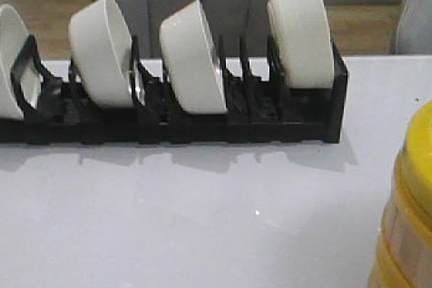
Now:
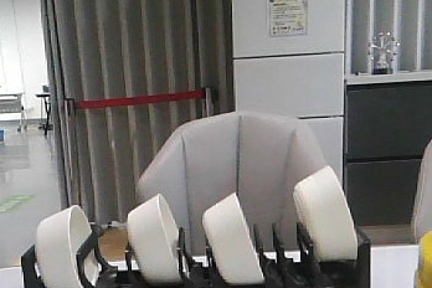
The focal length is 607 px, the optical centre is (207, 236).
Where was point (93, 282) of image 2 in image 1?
[34, 102]
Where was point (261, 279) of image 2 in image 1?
[223, 110]
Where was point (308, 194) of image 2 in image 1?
[284, 8]
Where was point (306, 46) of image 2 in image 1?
out of view
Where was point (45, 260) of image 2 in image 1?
out of view
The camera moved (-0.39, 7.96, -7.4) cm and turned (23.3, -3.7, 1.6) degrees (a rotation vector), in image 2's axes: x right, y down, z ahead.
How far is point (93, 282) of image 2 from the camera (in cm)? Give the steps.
Match in image 1: (34, 102)
Lens distortion: small
Corrected for the turn = (34, 102) rotated by (-23.3, 3.7, -1.6) degrees = (77, 357)
Parallax in y = 357 - 282 = 75 px
Pixels from centre = 357 - 236 = 121 px
Depth = (focal length * move down - pixels from centre * move ahead) / parallax = (607 * 7.96 - 121 * (-7.4)) / 75 = (4831.72 - (-895.4)) / 75 = 5727.12 / 75 = 76.4 cm
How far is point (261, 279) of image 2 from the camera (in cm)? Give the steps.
Match in image 1: (223, 110)
Lens distortion: small
Corrected for the turn = (223, 110) rotated by (-23.3, 3.7, -1.6) degrees = (263, 359)
Parallax in y = 359 - 279 = 80 px
Pixels from centre = 359 - 236 = 123 px
Depth = (focal length * move down - pixels from centre * move ahead) / parallax = (607 * 7.96 - 123 * (-7.4)) / 80 = (4831.72 - (-910.2)) / 80 = 5741.92 / 80 = 71.8 cm
